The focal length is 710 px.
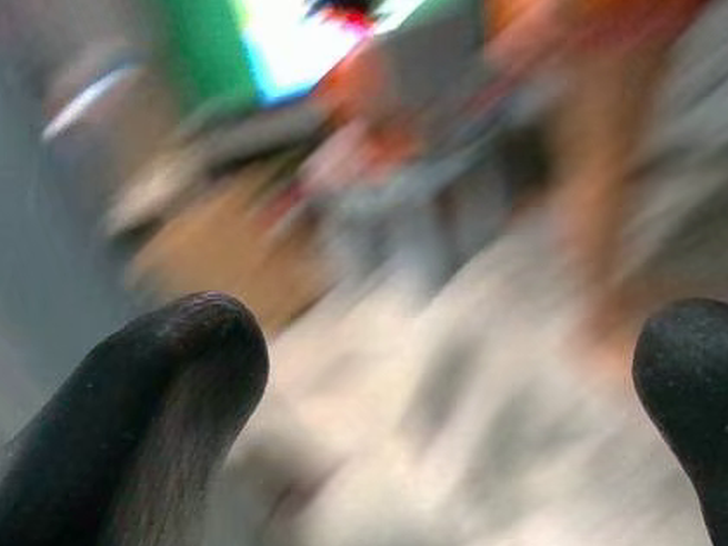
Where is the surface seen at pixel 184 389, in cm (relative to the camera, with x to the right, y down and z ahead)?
(-2.0, 1.3, 7.9)

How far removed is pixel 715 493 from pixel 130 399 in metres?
0.068

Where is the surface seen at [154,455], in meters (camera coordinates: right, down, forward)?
(-0.020, 0.018, 0.070)

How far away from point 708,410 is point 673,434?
11 mm

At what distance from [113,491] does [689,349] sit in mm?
69

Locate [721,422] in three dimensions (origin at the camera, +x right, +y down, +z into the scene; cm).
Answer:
(4.2, 1.8, 8.1)

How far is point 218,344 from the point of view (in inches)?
3.50

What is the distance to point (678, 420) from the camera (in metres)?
0.091

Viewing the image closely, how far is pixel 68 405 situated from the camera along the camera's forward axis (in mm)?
69

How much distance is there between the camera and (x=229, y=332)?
9.2 cm

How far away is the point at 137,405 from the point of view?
0.071m

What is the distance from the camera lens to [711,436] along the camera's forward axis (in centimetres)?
8.3

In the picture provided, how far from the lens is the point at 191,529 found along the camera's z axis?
0.083m

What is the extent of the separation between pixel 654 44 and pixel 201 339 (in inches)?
40.84

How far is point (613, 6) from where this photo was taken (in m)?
0.938

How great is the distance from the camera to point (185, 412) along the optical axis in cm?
7.9
